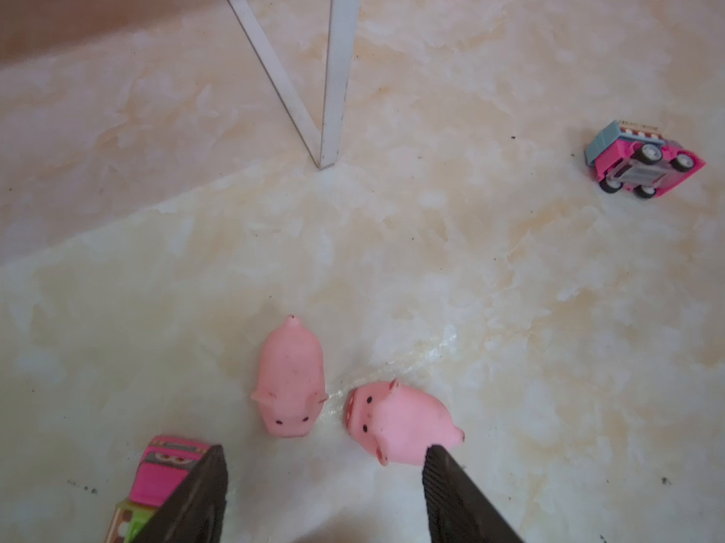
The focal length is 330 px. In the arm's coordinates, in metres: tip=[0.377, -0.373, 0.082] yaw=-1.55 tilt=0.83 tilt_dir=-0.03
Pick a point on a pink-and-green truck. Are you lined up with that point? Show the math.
Pink-and-green truck: pixel (159, 472)
Where the gripper would land if it went straight down: (316, 438)
Offset right in the picture ≈ -0.061 m
Offset up in the picture ≈ -0.008 m
Picture right, in the arm's axes = (cos(yaw), sin(yaw)) = (cos(-1.55), sin(-1.55)) = (0.021, -1.000)
Picture up, in the arm's axes = (-sin(yaw), cos(yaw)) = (1.000, 0.021)
Move = offset right × picture right + offset up × picture up = -0.061 × (0.021, -1.000) + (-0.008) × (1.000, 0.021) = (-0.009, 0.061) m
Target = tip + move = (0.377, -0.373) + (-0.009, 0.061) = (0.368, -0.312) m
Length of the move = √((-0.009)² + 0.061²) = 0.062 m
Lined up (within 0.02 m)? 0.062 ≥ 0.02, so no
